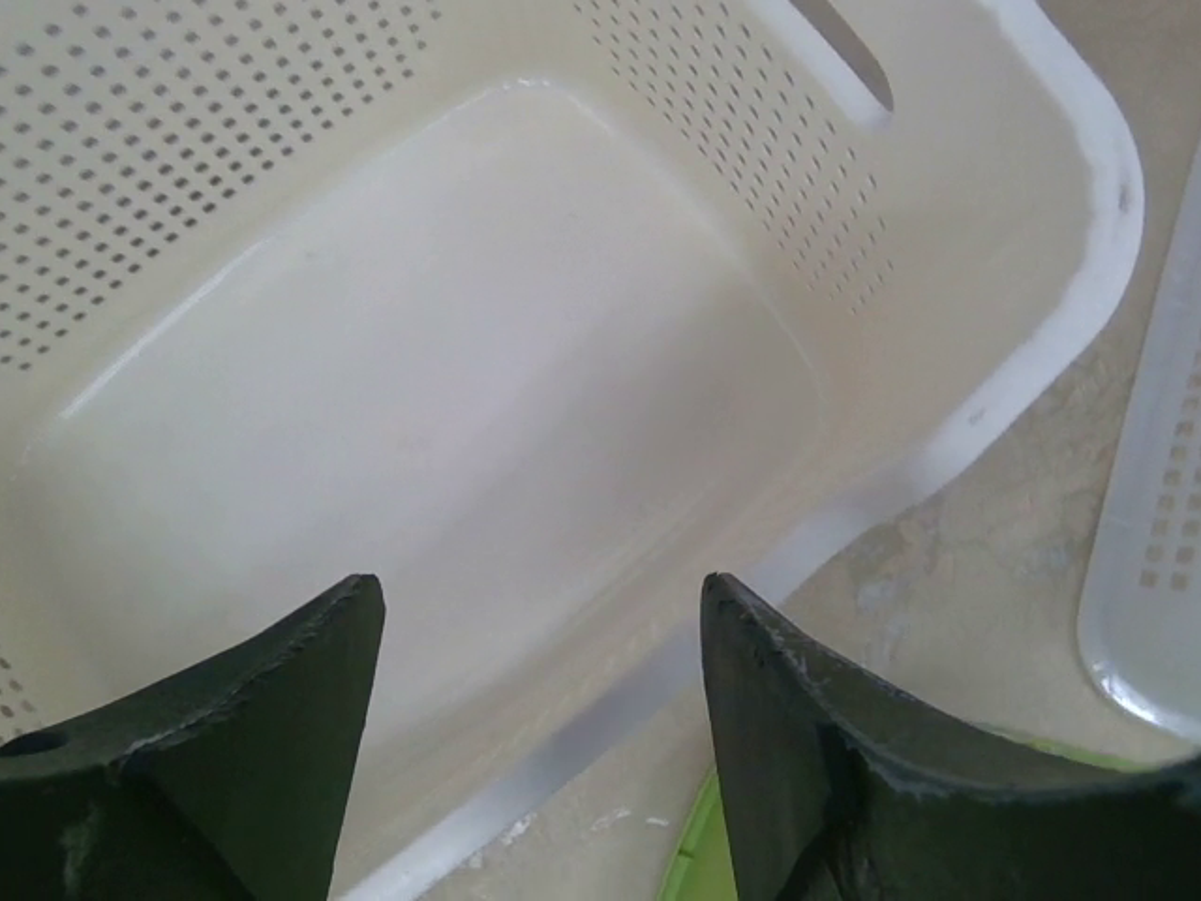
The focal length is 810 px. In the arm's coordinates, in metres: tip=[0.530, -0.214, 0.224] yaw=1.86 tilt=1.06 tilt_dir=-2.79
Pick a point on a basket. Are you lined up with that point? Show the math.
Basket: pixel (466, 295)
Going straight down, the gripper lands at: (616, 615)
Error right in the image ~ -0.069 m
Error up in the image ~ 0.145 m
Image right, in the arm's axes = (cos(yaw), sin(yaw)) = (cos(1.86), sin(1.86)) = (-0.285, 0.958)
Image up, in the arm's axes = (-sin(yaw), cos(yaw)) = (-0.958, -0.285)
Move = error right * image right + error up * image up = -0.069 * (-0.285, 0.958) + 0.145 * (-0.958, -0.285) = (-0.119, -0.107) m
New position = tip + move = (0.530, -0.214) + (-0.119, -0.107) = (0.411, -0.321) m
Length of the move = sqrt((-0.119)**2 + (-0.107)**2) = 0.160 m
Lined up (within 0.02 m)? 0.160 >= 0.02, so no
